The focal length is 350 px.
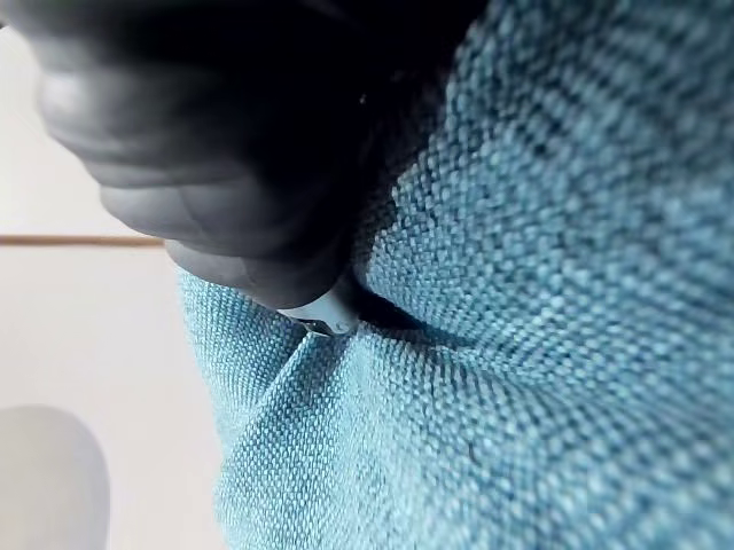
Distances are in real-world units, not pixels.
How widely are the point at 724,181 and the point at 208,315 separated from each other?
0.370 ft

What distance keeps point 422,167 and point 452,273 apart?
0.82 inches

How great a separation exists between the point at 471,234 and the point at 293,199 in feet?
0.109

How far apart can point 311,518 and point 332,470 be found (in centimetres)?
1.6

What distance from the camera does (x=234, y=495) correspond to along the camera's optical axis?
10.0cm

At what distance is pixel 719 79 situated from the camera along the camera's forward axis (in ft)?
0.131

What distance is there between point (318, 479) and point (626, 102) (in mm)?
102

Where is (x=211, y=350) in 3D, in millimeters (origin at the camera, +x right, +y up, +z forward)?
(-45, -19, 107)

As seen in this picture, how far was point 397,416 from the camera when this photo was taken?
0.079 meters

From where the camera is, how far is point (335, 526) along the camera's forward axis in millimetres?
91

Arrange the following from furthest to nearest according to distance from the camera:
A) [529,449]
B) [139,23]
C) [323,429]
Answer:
[323,429]
[529,449]
[139,23]

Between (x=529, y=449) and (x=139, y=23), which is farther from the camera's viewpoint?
(x=529, y=449)

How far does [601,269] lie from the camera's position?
0.055 m

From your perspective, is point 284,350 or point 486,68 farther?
point 284,350

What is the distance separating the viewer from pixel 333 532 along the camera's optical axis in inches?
3.58

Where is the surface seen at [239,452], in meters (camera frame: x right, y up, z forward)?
(-0.035, -0.048, 0.102)

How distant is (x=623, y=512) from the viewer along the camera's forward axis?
52 mm

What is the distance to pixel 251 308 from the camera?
103 mm

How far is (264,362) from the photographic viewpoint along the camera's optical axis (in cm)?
10.8

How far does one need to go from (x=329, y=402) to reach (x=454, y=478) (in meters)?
0.037

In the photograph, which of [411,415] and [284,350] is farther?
[284,350]

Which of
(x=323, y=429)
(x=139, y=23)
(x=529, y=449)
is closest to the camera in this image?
(x=139, y=23)

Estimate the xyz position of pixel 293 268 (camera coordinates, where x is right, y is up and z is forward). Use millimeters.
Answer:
(-14, 4, 73)
